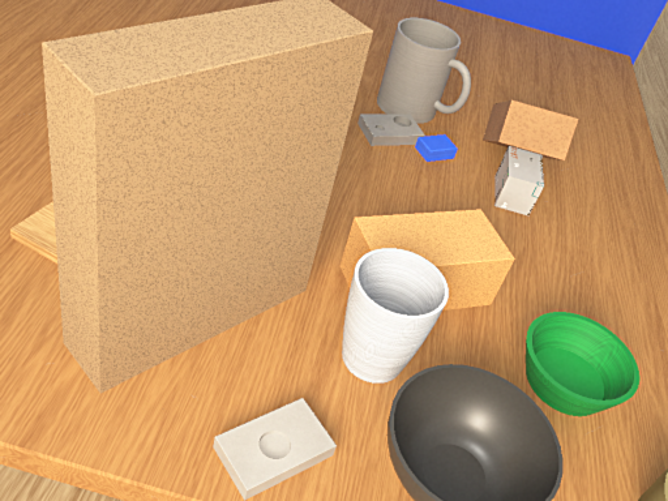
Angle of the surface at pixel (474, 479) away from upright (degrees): 90
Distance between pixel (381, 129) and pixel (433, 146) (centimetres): 7
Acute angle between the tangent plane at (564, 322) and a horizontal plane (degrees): 70
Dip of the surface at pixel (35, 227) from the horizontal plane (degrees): 0
